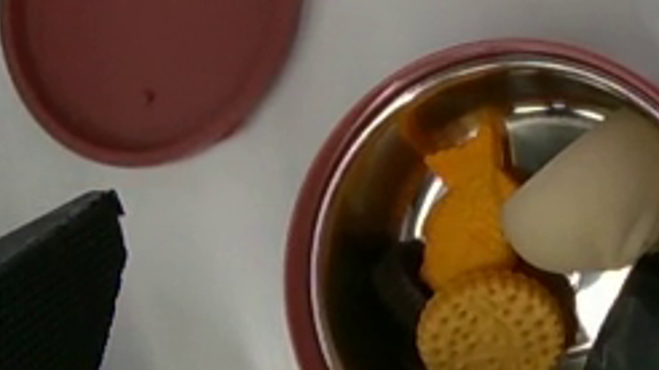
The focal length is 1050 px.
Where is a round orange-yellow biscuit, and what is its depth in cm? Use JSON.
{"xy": [491, 333], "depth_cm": 34.3}
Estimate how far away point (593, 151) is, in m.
0.308
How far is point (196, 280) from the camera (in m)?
0.415
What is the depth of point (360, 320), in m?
0.349
